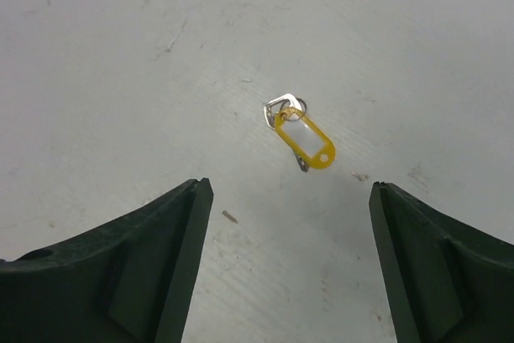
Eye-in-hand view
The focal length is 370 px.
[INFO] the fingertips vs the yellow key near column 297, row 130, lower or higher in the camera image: lower
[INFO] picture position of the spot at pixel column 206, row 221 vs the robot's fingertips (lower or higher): lower
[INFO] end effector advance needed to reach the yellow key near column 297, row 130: 8.3 centimetres
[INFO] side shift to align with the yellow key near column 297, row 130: right: 0.4 centimetres
